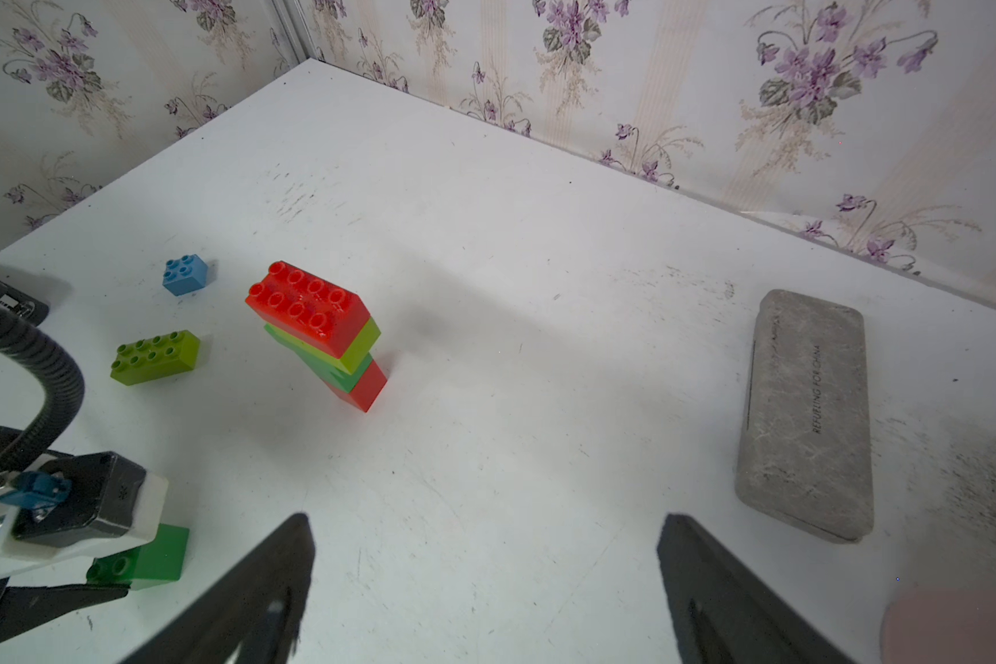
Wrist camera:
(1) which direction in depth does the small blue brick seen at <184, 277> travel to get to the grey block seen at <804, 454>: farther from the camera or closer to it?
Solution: closer
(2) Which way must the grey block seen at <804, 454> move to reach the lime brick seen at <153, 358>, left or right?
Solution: left
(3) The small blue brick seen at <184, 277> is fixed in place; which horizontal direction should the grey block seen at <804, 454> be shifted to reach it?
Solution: left
